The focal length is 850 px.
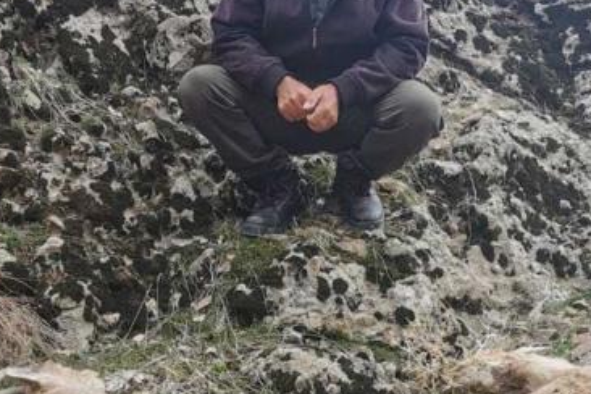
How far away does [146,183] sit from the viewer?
5600 mm

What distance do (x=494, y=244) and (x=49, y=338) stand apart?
3.21 metres

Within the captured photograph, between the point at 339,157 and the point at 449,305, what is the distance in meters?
1.20

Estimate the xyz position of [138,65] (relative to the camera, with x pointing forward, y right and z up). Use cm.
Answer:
(639, -117, 98)

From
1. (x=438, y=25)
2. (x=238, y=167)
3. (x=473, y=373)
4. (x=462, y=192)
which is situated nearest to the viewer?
(x=473, y=373)

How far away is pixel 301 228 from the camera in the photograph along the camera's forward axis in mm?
5439

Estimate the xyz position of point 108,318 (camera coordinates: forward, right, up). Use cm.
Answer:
(474, -104, -69)

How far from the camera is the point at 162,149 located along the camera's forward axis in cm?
578

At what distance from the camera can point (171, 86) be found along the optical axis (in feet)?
21.0

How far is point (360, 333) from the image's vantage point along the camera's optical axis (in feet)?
15.7

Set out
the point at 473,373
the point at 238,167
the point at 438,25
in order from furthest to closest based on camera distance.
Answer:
the point at 438,25 → the point at 238,167 → the point at 473,373

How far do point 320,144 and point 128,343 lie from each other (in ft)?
5.83

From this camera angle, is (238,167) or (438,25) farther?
(438,25)

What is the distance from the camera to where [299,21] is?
5.32 metres

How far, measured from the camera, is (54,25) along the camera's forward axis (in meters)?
6.24

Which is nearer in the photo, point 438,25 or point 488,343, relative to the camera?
point 488,343

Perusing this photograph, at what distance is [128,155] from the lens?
18.5 ft

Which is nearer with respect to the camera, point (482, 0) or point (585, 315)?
point (585, 315)

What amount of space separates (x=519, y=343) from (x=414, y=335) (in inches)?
30.7

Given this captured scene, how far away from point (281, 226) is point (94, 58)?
2.00m

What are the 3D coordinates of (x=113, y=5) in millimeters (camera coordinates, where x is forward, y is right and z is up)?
(6564, -1384, 1455)

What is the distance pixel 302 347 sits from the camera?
14.9ft

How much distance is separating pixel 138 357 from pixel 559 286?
314 cm
